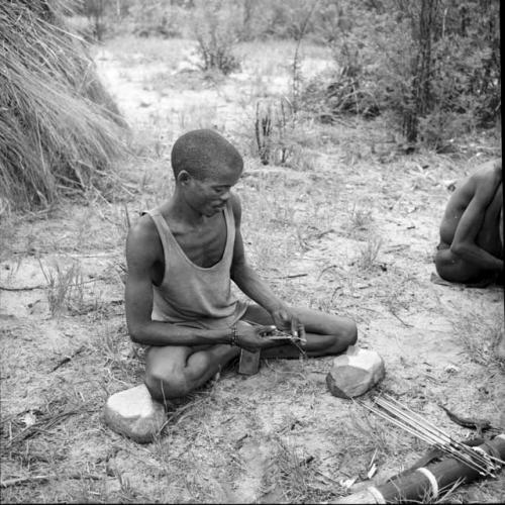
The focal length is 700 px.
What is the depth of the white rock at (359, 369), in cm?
277.9
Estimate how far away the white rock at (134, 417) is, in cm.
253.9
